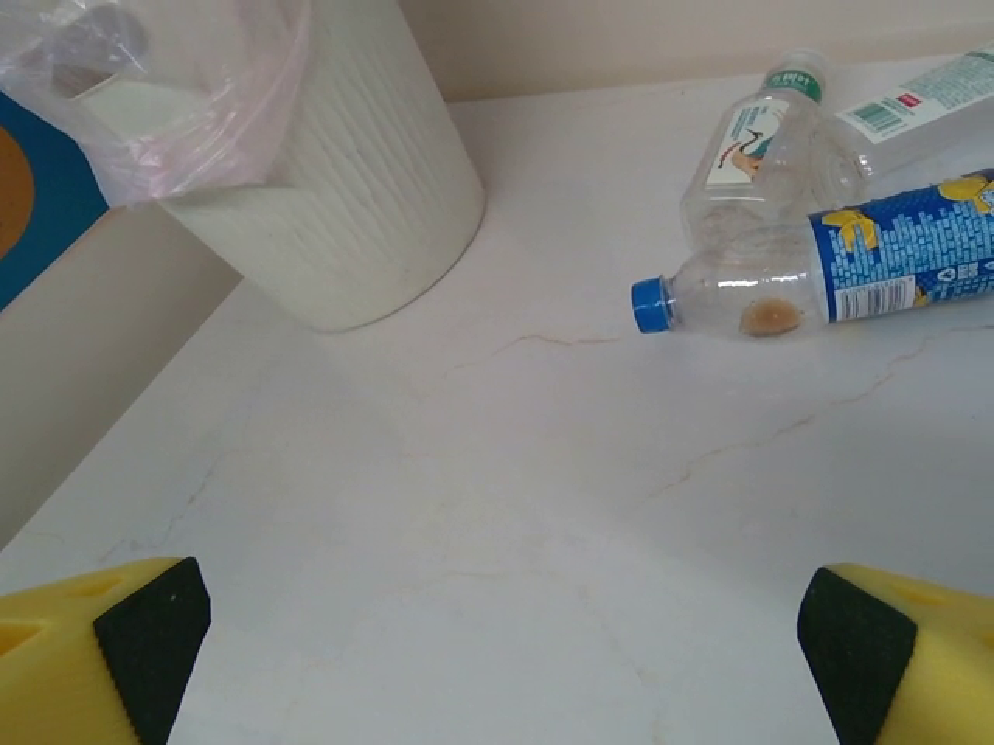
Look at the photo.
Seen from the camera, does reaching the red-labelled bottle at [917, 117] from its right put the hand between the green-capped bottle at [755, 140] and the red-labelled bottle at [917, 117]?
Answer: No.
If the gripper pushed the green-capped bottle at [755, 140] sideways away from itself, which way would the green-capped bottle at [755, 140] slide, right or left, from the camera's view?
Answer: Right.
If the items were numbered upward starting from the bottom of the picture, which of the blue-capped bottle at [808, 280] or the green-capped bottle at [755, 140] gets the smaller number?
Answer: The blue-capped bottle.
